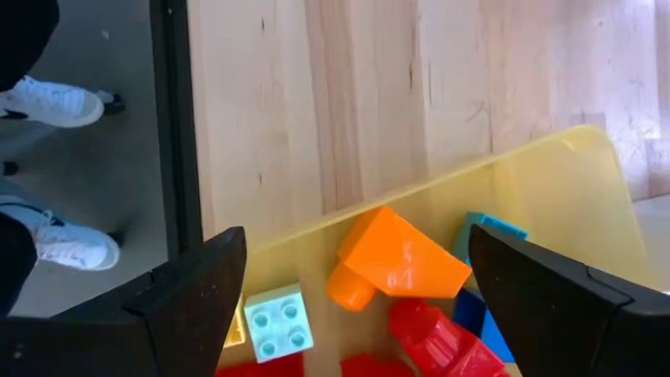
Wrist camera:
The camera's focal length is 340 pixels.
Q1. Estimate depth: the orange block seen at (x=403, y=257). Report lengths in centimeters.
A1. 17.8 cm

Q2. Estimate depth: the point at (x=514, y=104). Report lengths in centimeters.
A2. 22.6 cm

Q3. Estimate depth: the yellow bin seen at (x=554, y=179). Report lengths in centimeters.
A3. 23.0 cm

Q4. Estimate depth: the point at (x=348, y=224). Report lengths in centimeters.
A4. 21.0 cm

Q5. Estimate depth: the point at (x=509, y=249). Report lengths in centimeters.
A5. 8.6 cm

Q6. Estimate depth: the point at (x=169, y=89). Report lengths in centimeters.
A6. 19.6 cm

